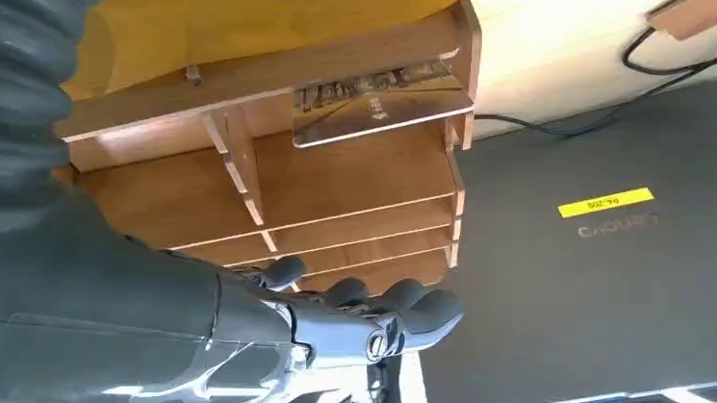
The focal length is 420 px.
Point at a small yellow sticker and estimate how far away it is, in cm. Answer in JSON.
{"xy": [638, 195], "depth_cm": 36.5}
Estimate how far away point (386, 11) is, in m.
0.163
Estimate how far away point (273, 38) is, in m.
0.162
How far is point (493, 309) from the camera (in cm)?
34.0
